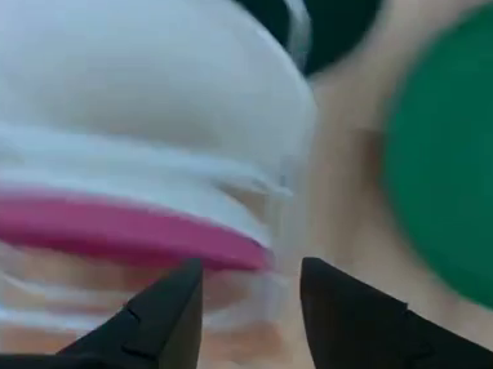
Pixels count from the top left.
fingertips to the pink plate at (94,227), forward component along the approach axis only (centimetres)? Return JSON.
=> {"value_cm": 5.9}
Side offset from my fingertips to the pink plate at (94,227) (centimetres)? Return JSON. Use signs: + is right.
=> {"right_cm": -5.9}
